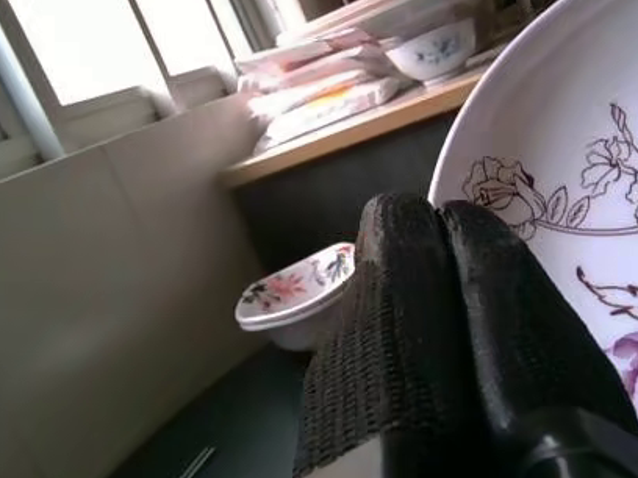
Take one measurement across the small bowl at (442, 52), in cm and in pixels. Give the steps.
Physical size ≈ 9.9 cm
Edges: (399, 69), (476, 39)
Size in pixels = sqrt((476 - 399)^2 + (69 - 39)^2) = 83 px
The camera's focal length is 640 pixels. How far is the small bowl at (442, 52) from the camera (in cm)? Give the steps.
Distance from the camera = focal length * physical size / size in pixels = 640 * 9.9 / 83 = 76.3 cm
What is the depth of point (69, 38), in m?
0.777
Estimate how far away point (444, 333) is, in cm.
6.8
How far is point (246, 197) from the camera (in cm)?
80.4
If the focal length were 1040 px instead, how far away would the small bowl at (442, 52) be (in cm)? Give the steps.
Distance from the camera = focal length * physical size / size in pixels = 1040 * 9.9 / 83 = 124.0 cm
